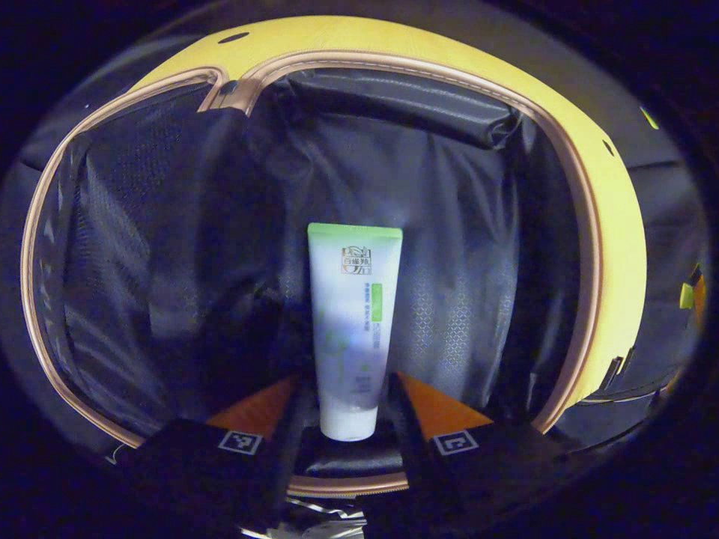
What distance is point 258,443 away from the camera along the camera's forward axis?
0.191 feet

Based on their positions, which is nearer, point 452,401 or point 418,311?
point 452,401

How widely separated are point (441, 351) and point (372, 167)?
0.146m

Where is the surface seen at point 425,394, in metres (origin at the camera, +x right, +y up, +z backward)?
(0.035, -0.074, -0.107)

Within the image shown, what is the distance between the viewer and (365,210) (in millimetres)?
140

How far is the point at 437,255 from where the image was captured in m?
0.148

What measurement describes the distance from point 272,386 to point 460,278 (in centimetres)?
13.8

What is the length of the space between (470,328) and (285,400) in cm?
12.8

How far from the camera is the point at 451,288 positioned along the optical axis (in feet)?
0.487

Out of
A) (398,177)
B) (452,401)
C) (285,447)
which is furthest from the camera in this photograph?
(398,177)

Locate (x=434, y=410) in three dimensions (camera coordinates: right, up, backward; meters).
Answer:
(0.037, -0.075, -0.091)

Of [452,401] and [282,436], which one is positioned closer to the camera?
[282,436]

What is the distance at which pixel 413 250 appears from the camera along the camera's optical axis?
0.145 meters

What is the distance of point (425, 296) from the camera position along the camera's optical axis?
0.146 m

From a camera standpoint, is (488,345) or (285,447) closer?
(285,447)

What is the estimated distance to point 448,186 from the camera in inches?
5.95

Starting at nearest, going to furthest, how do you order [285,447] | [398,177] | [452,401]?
1. [285,447]
2. [452,401]
3. [398,177]

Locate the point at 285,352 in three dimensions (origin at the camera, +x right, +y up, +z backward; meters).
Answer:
(-0.043, -0.055, -0.128)

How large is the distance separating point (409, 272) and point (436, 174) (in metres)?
0.082

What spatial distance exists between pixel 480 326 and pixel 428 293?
0.169 ft

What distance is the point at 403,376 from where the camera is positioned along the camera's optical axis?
5.01 inches

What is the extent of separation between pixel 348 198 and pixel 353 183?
12 millimetres

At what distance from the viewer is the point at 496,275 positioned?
0.153 m
